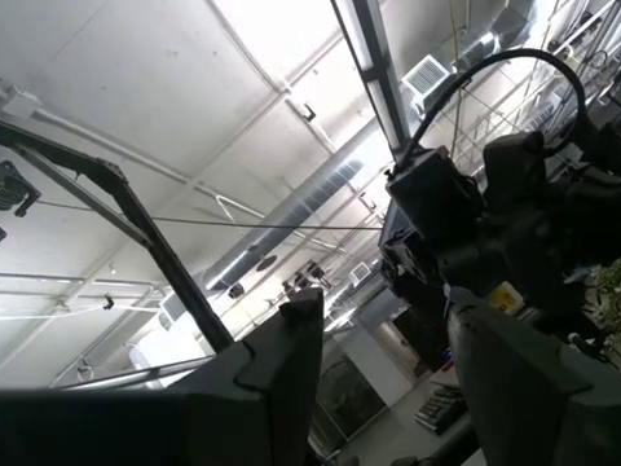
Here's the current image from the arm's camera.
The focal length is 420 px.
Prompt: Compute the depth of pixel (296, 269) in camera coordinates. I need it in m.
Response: 5.12

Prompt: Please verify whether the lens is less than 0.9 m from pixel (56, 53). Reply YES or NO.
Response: NO

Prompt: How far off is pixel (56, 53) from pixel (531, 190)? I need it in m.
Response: 2.35

